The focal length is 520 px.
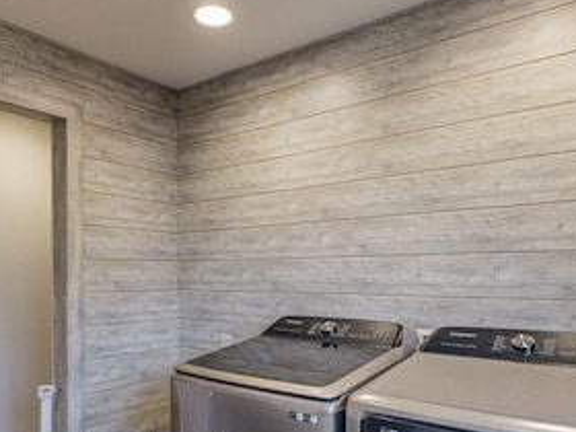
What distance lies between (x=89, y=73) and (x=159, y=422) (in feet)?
6.23

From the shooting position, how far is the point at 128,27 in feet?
7.63

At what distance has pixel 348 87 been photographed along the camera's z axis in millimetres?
2408

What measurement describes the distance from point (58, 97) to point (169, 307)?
123 cm

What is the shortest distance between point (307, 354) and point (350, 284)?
448 mm

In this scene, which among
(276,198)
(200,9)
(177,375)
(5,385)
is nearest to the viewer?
(177,375)

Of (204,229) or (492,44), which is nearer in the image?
(492,44)

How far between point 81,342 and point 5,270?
116 centimetres

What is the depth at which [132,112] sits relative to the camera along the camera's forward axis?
2.83 metres

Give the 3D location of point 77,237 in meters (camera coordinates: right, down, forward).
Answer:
(-1.03, 0.11, 2.46)

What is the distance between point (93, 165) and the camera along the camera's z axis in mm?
2597

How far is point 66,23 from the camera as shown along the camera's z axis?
2276 millimetres

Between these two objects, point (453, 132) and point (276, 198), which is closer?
point (453, 132)

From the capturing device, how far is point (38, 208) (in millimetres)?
3427

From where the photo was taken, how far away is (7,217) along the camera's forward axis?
3.27 m

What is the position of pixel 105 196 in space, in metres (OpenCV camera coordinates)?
(-0.94, -0.09, 2.64)

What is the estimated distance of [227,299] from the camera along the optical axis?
2.74 meters

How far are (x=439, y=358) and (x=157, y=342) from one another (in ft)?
5.45

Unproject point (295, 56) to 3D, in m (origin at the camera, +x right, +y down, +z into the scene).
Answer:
(0.02, -0.75, 2.61)

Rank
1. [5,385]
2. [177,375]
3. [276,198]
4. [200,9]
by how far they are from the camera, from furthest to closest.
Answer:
[5,385] > [276,198] > [200,9] > [177,375]

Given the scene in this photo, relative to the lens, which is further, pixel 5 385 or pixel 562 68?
pixel 5 385

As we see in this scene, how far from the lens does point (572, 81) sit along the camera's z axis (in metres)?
1.86

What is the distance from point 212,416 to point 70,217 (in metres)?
1.29
